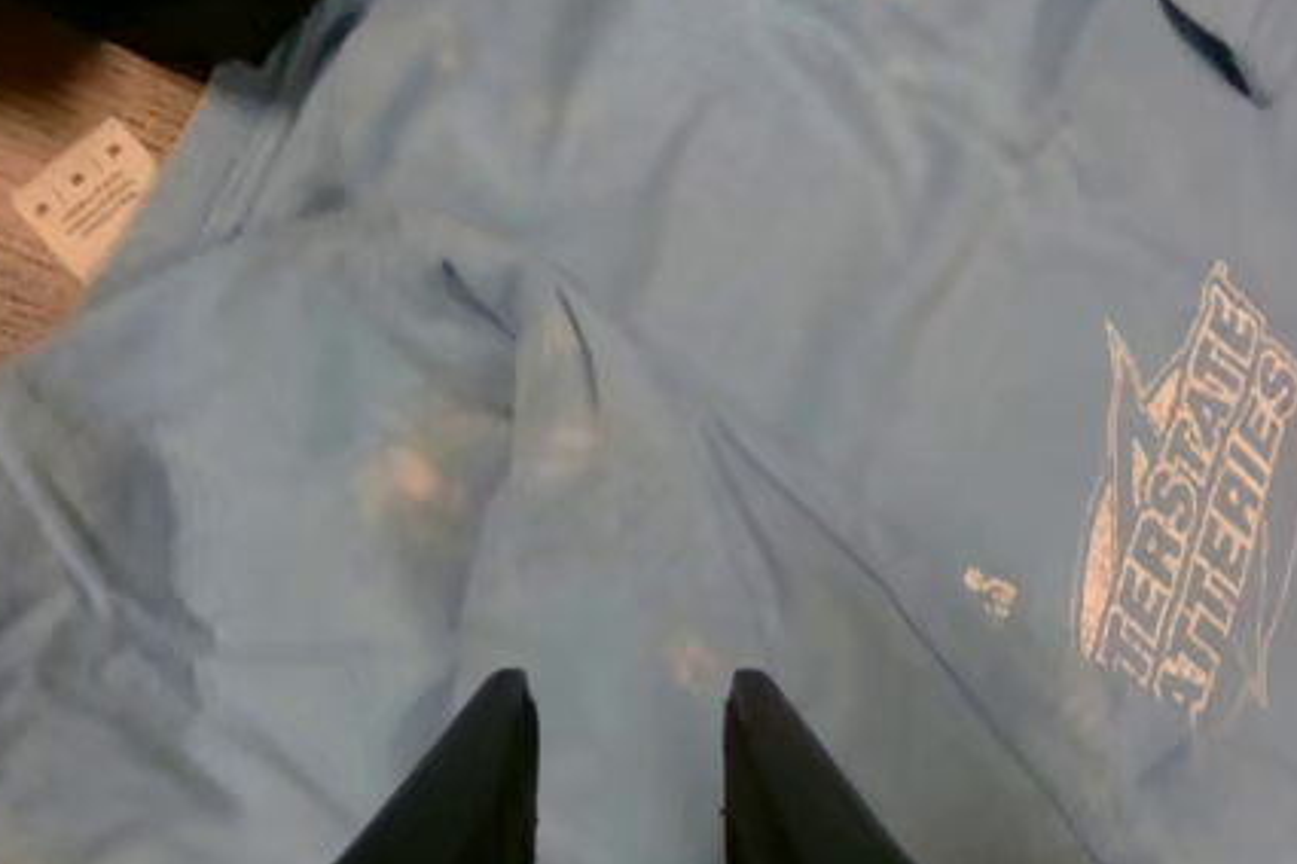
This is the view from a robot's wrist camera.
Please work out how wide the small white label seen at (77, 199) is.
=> 25 mm or so.
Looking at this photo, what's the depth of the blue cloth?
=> 214 mm from the camera.
